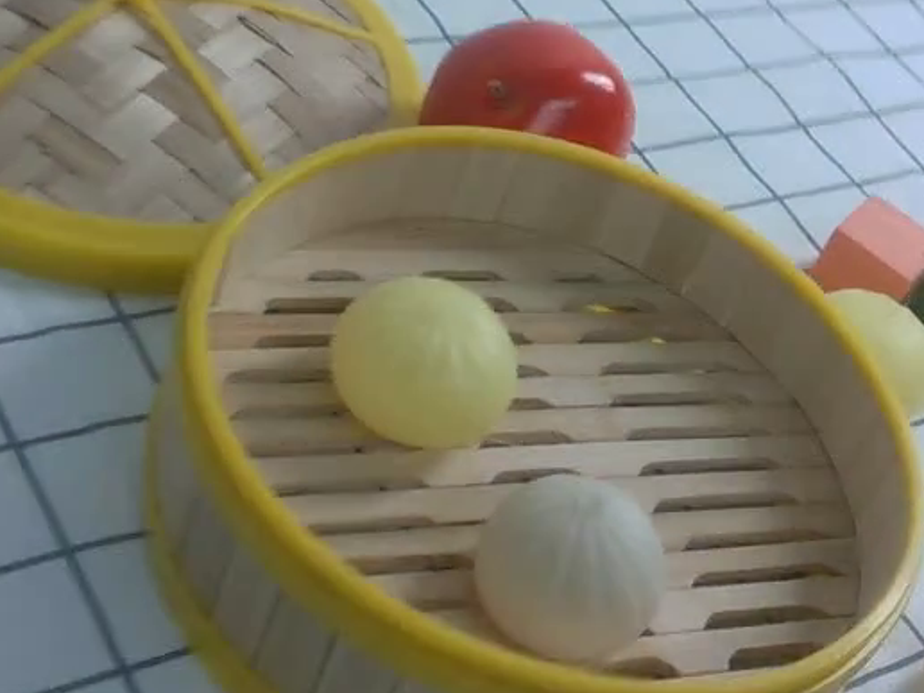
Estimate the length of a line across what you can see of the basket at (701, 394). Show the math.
Actual span ≈ 19.8 cm
Opposite edges: (180, 307), (855, 670)
Apparent span = sqrt((855 - 180)^2 + (670 - 307)^2) = 766 px
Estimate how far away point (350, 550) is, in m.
0.420
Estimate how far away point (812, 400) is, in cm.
51.9
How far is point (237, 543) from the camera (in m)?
0.396
